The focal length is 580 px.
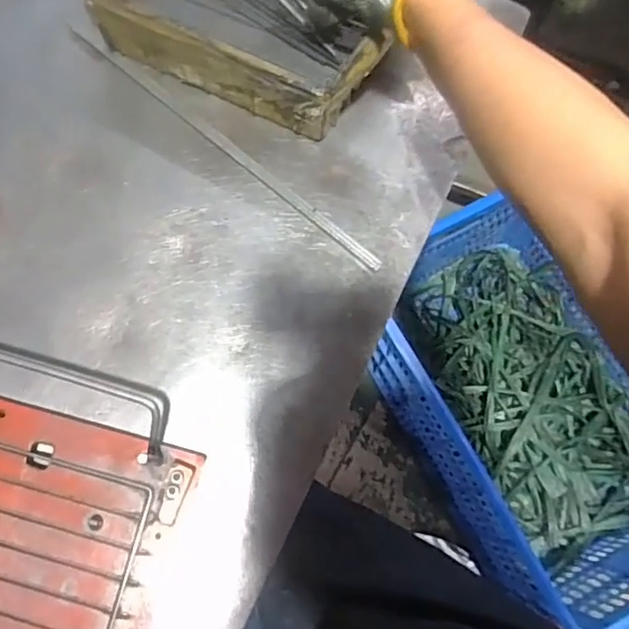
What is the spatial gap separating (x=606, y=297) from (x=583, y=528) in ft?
2.926

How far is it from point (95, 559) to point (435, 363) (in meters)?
0.828

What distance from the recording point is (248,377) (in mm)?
441

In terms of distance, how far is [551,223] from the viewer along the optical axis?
1.090 ft

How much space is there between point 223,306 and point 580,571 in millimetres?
822

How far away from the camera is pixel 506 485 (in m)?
1.074

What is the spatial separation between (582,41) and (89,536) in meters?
1.462

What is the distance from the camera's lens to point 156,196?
1.546 feet

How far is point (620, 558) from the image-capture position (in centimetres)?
95.2

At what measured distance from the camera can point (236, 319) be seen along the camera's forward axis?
0.456m

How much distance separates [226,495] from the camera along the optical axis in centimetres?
42.9

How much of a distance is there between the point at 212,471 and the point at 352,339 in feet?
0.477

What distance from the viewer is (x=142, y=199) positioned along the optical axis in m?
0.470

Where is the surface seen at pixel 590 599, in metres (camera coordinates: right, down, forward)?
(0.379, 0.397, 0.878)

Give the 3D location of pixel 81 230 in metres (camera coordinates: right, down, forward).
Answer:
(-0.195, -0.071, 0.460)

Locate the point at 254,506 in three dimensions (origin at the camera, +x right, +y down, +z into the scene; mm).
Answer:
(-47, 139, 430)

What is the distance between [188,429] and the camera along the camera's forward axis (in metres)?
0.435
